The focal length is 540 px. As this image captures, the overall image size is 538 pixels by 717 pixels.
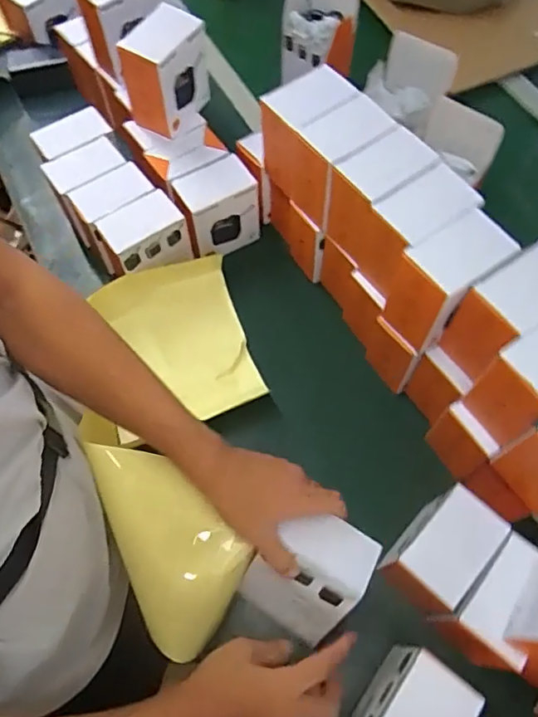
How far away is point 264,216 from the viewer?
0.819 metres

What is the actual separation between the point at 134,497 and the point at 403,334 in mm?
331

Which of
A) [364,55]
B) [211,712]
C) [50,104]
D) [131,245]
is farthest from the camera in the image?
[364,55]

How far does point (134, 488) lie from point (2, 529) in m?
0.149

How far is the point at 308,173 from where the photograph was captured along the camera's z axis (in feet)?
1.990

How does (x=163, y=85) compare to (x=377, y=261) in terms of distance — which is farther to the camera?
(x=163, y=85)

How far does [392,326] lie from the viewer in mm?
607

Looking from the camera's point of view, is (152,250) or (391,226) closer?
(391,226)

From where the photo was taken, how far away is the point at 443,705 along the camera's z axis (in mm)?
446

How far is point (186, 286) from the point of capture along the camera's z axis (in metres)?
0.740

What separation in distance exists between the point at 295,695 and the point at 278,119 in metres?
0.579

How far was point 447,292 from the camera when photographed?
1.625ft

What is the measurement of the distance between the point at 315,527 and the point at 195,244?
1.402ft

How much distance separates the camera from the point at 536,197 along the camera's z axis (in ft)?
2.965

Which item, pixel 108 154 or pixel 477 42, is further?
pixel 477 42

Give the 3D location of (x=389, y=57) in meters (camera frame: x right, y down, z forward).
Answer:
(0.169, -0.420, 0.753)

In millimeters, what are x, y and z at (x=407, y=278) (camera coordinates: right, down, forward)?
(139, -80, 540)

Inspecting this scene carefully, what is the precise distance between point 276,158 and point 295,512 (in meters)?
0.411

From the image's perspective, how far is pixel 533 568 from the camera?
496 mm

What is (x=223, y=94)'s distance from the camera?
984 millimetres

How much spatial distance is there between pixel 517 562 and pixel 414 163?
1.338 feet

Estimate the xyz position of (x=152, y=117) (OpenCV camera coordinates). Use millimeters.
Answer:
(-159, -330, 736)

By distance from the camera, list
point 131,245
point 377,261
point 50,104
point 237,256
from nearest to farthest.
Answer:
point 377,261 < point 131,245 < point 237,256 < point 50,104
